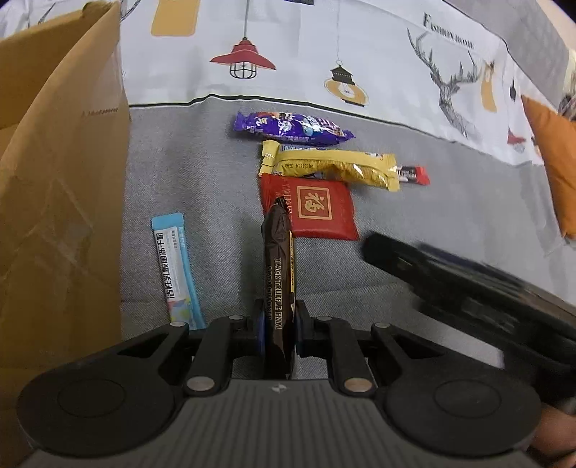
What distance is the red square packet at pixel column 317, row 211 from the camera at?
21.6 cm
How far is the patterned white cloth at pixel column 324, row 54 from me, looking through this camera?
30.2 cm
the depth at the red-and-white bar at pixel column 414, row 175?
27.3 cm
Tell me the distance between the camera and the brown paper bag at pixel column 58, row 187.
8.2 cm
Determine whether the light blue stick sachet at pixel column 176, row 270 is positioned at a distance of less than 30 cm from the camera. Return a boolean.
true
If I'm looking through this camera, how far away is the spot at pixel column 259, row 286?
18.0 cm
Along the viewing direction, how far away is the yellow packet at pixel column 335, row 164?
21.8 cm
